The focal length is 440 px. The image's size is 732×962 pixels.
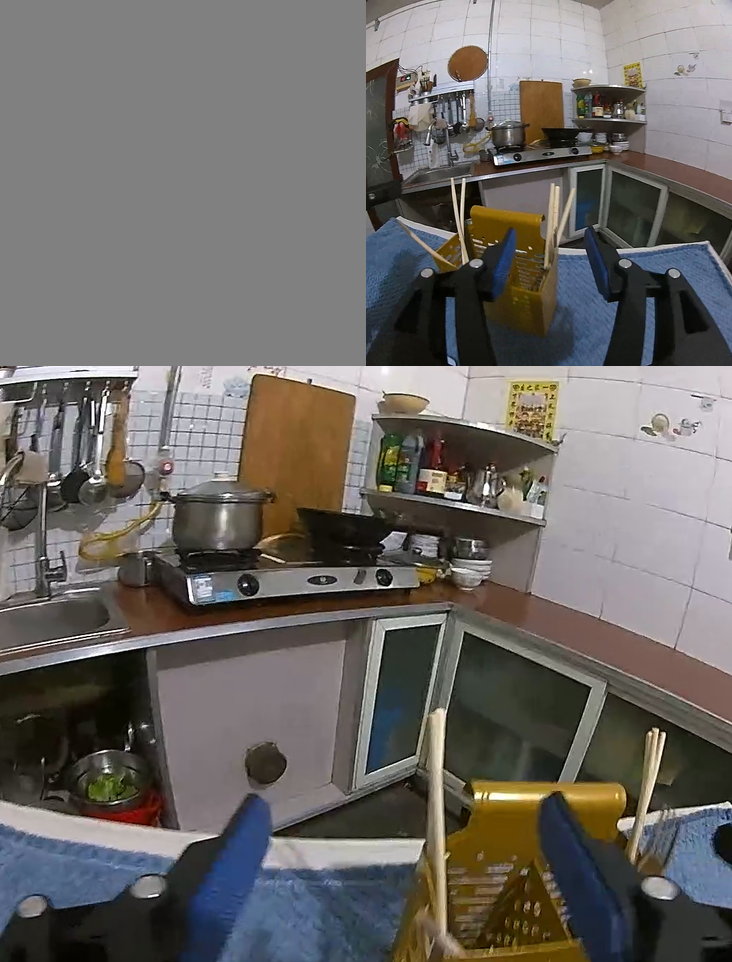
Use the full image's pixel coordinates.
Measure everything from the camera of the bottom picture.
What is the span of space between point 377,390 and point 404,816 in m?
1.62

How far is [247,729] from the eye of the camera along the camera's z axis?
3.646 feet

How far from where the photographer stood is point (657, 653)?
1180 millimetres

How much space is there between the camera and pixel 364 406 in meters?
1.51

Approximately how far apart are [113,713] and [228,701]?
0.44m

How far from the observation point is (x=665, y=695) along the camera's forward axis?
0.86m

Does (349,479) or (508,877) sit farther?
(349,479)

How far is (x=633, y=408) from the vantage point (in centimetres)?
121.6

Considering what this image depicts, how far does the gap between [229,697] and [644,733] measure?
1.04 m

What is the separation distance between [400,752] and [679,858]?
1.15m

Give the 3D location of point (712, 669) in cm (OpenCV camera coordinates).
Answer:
(114.3, 0.1, 113.1)

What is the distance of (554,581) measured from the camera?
1.64 m

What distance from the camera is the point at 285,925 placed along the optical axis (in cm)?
28.7

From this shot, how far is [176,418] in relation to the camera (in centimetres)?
111.1

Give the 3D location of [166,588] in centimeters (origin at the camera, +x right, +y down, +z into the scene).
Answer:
(-51.8, -20.0, 104.7)

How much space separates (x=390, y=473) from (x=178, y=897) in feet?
5.74

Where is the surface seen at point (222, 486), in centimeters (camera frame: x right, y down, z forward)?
(-35.6, -43.3, 97.4)

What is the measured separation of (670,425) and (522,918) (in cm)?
168.1

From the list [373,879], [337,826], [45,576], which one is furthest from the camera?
[337,826]

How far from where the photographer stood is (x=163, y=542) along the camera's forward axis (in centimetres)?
124.9

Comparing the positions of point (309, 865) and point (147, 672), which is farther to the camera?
point (147, 672)

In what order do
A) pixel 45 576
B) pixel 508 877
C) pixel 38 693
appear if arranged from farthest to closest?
pixel 45 576, pixel 38 693, pixel 508 877

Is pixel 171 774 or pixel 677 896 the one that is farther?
pixel 171 774
